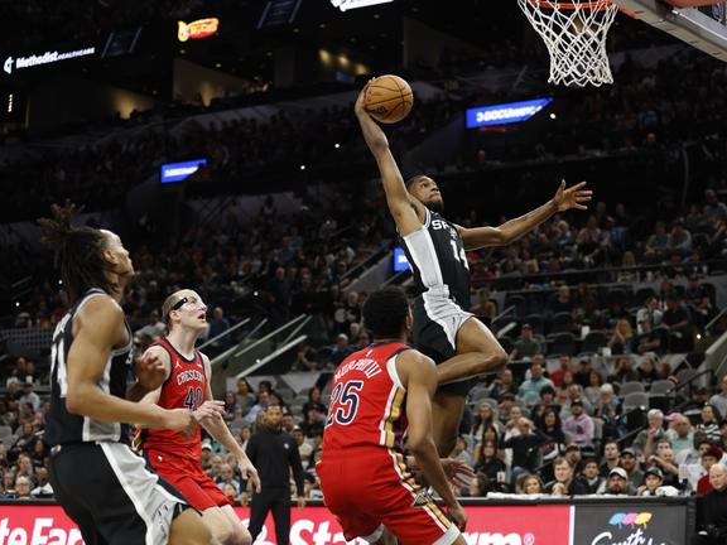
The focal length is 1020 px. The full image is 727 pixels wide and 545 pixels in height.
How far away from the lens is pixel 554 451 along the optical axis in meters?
12.3

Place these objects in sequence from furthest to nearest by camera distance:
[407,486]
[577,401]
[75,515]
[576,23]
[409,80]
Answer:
1. [409,80]
2. [577,401]
3. [576,23]
4. [407,486]
5. [75,515]

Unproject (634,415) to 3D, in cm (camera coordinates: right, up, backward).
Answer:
(346, -183, -1304)

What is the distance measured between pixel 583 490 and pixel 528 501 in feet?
5.44

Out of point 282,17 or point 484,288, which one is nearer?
point 484,288

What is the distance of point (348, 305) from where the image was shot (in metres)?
19.4

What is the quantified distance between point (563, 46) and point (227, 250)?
17.7 meters

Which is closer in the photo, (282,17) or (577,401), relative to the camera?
(577,401)

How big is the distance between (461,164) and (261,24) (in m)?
9.02

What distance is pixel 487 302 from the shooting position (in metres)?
17.5

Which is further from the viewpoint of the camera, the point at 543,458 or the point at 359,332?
the point at 359,332

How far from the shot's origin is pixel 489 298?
59.2 feet

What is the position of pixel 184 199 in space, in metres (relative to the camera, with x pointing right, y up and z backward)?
(-4.99, 2.03, -28.45)

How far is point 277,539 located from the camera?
10.4 m

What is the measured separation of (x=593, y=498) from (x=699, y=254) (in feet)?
29.5

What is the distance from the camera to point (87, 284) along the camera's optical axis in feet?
13.9

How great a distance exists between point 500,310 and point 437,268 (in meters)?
11.7

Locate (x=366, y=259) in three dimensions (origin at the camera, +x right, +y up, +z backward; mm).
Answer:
(68, 287, -22109)

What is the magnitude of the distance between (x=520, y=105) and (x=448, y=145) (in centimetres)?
225

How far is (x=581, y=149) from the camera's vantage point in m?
22.3

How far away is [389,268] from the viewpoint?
72.6 feet

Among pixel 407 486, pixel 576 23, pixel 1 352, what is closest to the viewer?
pixel 407 486

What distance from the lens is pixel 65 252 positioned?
14.1ft
